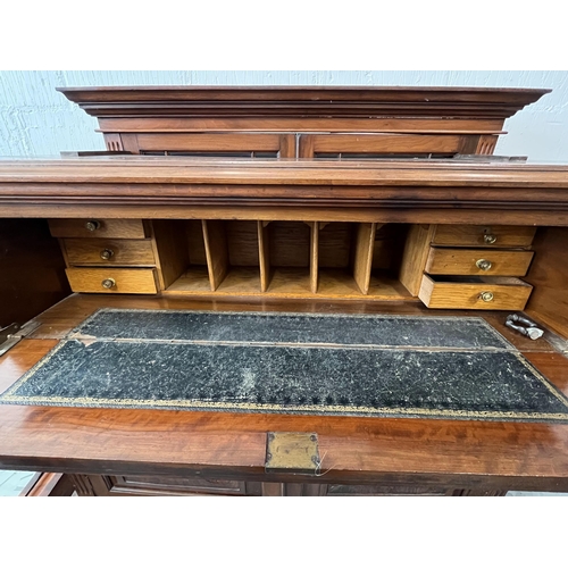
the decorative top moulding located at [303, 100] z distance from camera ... 0.866 m
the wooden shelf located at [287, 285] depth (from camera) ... 0.796 m
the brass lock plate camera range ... 0.461 m
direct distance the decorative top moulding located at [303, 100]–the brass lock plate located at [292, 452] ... 0.791 m
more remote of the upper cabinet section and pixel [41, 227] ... The upper cabinet section
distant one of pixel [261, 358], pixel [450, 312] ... Pixel [450, 312]
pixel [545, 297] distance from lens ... 0.669 m
